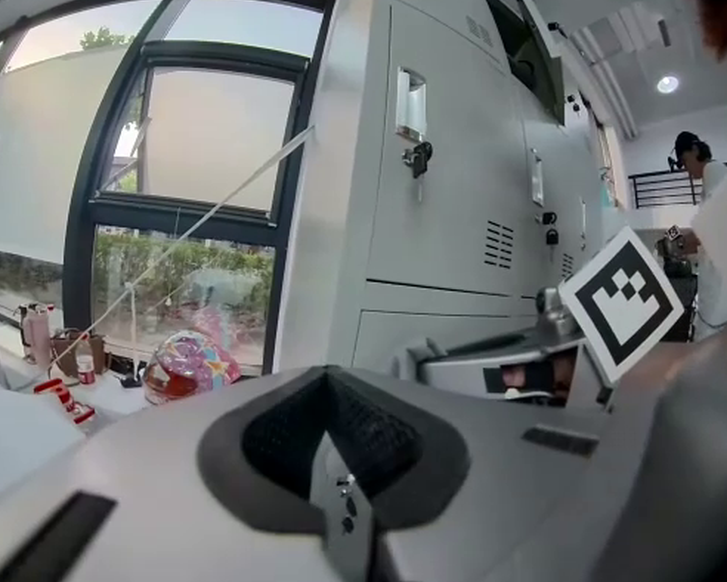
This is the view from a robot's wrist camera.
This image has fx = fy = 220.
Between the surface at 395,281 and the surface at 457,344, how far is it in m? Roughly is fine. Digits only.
0.13
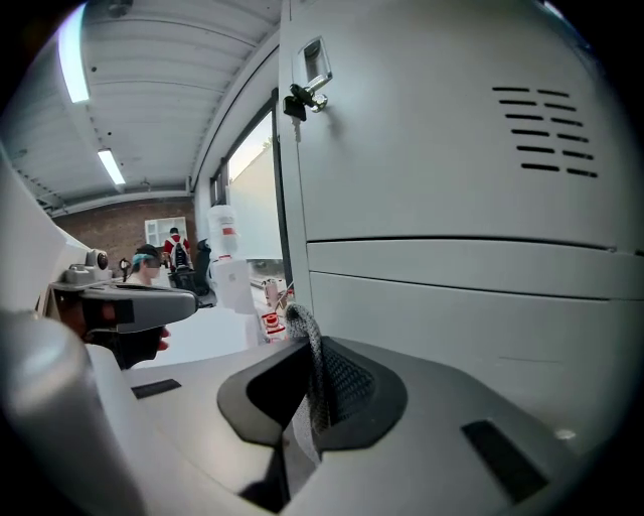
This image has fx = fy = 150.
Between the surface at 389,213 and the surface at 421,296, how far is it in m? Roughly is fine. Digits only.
0.06
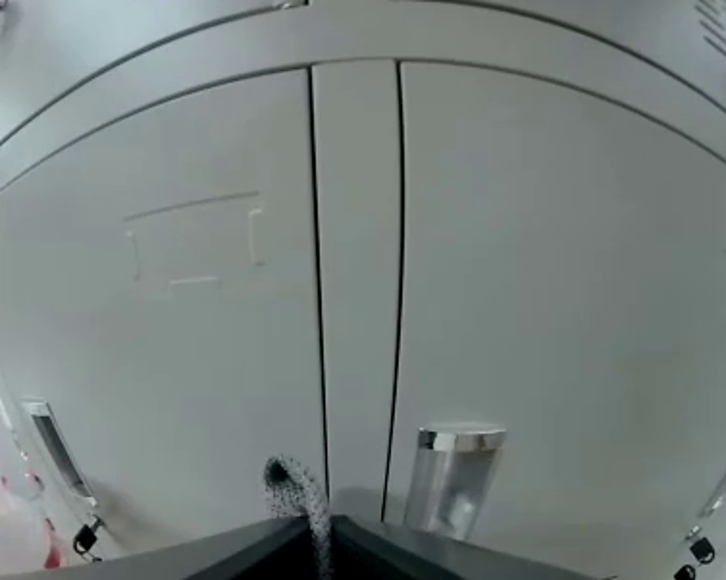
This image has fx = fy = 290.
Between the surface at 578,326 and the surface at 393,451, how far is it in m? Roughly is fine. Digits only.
0.10
